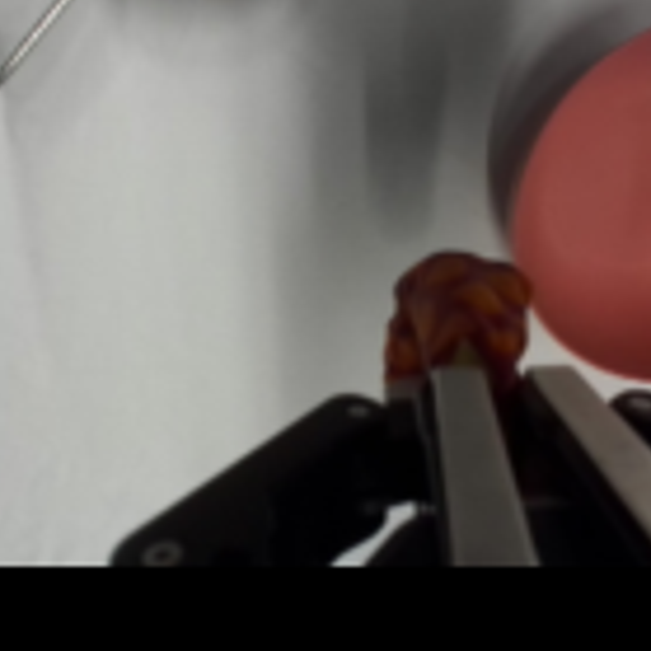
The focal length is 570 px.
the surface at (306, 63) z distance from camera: 29.1cm
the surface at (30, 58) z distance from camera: 29.5cm
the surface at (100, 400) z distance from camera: 37.1cm
